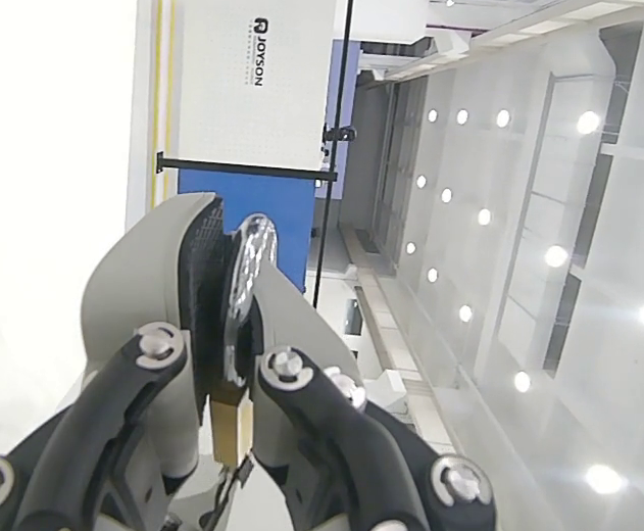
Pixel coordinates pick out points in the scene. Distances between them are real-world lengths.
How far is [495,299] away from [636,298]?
163.6 cm

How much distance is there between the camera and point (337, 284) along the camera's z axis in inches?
277.92

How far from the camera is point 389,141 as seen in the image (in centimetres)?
722.3

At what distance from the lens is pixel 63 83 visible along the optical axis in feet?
1.295

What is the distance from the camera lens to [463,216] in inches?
253.27

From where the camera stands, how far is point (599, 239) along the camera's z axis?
458.3 centimetres

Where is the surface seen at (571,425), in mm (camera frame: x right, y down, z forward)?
(2213, 1430, 4785)

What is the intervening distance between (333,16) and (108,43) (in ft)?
9.890

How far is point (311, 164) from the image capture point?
347.5 centimetres

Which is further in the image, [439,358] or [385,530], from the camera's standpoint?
[439,358]

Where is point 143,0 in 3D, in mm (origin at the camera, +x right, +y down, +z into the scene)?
(-1046, -1581, 2688)

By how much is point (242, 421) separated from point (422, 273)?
724.3 centimetres

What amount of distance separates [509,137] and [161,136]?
13.062ft

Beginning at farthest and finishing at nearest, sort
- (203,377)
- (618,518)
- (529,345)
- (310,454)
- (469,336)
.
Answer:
(469,336) → (529,345) → (618,518) → (203,377) → (310,454)

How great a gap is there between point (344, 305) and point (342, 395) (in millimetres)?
6938

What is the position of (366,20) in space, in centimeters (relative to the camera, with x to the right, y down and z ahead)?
(43.5, -233.4, 467.3)

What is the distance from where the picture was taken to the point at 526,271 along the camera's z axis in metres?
5.440

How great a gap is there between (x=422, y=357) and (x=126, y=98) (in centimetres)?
668.7

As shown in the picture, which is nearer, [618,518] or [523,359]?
[618,518]

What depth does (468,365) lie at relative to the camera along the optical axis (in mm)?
6329

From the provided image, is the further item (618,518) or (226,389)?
(618,518)

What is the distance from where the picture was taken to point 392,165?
289.51 inches

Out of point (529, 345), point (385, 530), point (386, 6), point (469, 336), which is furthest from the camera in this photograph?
point (469, 336)
